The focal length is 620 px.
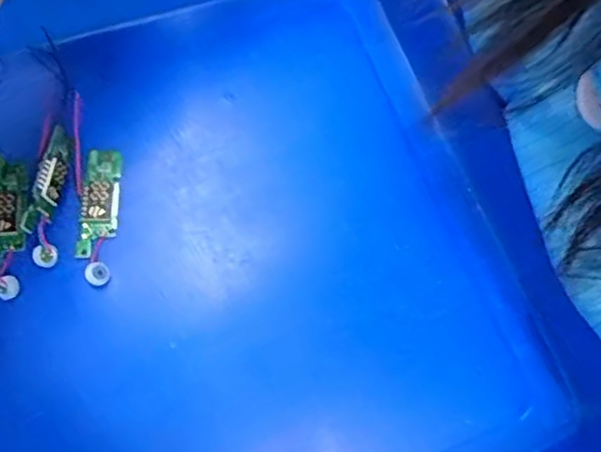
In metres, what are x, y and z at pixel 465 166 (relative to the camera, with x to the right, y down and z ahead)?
(0.066, -0.024, 0.248)

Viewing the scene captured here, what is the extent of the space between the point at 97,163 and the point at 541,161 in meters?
0.16

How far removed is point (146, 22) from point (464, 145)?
140 mm

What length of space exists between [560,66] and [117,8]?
16.8 cm

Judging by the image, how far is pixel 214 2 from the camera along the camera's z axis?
0.865 ft

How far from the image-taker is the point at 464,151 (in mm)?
248

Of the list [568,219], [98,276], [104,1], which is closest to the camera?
[568,219]

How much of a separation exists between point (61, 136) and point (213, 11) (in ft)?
0.28

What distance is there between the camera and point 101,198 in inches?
8.90

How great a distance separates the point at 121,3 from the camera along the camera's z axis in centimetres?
24.9

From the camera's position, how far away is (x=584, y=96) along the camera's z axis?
0.19 metres

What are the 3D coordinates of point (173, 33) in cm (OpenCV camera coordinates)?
(-5.4, -8.2, 26.5)

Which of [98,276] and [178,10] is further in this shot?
[178,10]

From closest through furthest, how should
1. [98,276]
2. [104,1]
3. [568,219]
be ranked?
1. [568,219]
2. [98,276]
3. [104,1]

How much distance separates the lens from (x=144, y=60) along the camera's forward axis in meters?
0.27

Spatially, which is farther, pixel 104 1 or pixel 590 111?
pixel 104 1

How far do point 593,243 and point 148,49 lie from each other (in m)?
0.19

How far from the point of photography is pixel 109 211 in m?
0.23

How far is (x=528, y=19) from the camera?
19.4 cm

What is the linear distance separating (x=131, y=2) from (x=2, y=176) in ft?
0.28

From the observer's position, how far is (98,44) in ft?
0.84

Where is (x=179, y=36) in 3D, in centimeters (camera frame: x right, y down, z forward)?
(-5.2, -8.1, 26.6)
